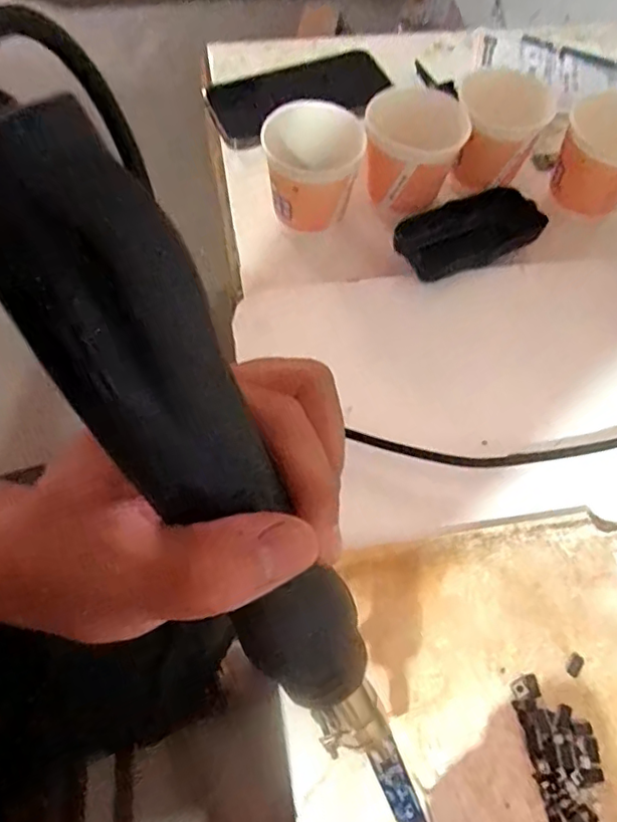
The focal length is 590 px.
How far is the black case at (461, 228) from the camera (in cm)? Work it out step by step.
Opposite edges: (403, 258), (537, 206)
Actual span ≈ 10.7 cm
Apparent span = √((537 − 403)² + (258 − 206)²) = 144 px
Depth = focal length × actual span / apparent span = 590 × 10.7 / 144 = 43.8 cm
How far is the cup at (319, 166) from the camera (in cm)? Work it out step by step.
Opposite edges: (308, 100), (308, 233)
Actual span ≈ 9.6 cm
Apparent span = 233 − 100 = 133 px
Depth = focal length × actual span / apparent span = 590 × 9.6 / 133 = 42.6 cm
